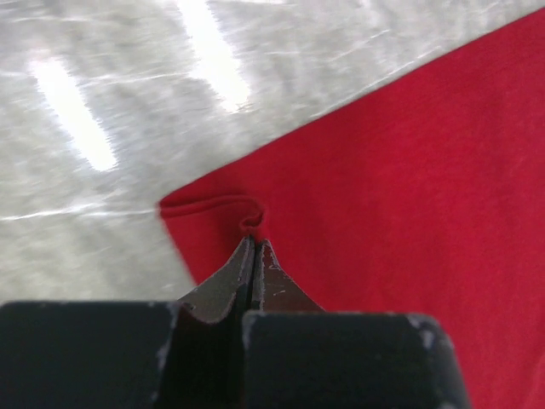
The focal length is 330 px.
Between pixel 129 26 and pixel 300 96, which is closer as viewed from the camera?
pixel 129 26

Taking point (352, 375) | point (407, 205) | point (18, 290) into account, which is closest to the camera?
point (352, 375)

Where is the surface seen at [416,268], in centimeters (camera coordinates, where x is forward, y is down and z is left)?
(23.9, 4.5, -10.5)

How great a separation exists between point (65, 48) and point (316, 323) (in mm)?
180

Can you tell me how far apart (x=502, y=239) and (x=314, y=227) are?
0.513 ft

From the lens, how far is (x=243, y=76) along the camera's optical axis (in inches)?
6.92

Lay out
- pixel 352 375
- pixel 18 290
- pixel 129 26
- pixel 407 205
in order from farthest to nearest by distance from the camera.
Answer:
pixel 407 205
pixel 18 290
pixel 129 26
pixel 352 375

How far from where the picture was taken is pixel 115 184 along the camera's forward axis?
17.7 centimetres

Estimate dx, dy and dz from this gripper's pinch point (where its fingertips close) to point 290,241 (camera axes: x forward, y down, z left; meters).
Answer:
(0.058, 0.004, -0.018)

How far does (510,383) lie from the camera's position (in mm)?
301

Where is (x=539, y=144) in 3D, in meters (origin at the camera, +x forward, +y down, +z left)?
(0.234, -0.044, -0.190)

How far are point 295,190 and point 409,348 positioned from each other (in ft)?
0.557

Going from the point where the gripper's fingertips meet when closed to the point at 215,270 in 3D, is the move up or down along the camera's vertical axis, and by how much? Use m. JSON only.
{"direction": "down", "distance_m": 0.021}

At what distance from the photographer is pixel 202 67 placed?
170 mm

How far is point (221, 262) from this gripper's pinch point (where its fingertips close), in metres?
0.059

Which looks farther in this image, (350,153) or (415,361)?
(350,153)

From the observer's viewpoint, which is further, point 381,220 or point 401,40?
point 381,220

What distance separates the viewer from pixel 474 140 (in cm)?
22.0

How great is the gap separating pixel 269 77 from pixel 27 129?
0.405ft

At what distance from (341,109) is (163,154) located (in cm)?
10.3

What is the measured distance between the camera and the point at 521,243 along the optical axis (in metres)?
0.258

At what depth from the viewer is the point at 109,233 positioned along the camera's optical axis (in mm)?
183

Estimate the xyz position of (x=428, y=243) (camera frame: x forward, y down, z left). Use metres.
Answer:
(0.236, 0.026, -0.112)

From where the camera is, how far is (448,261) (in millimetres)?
244

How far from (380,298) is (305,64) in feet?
0.543

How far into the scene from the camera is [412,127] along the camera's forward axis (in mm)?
206

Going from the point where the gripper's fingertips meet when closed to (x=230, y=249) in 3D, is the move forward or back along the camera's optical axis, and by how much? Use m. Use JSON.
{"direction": "forward", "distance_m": 0.050}
